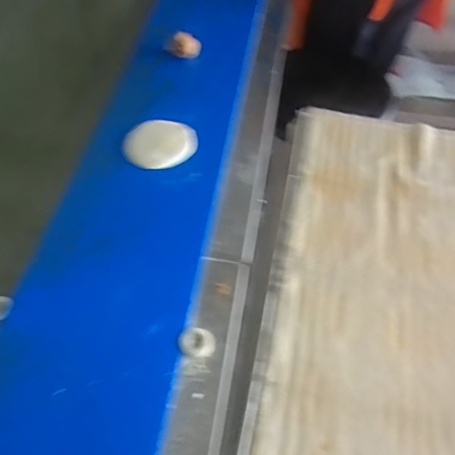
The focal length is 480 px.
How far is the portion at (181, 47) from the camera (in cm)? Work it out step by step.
Opposite edges: (165, 45), (201, 45)
Actual size ≈ 6.1 cm
Size in pixels = 201 - 165 = 36 px
Distance = focal length * actual size / size in pixels = 480 * 6.1 / 36 = 81.3 cm
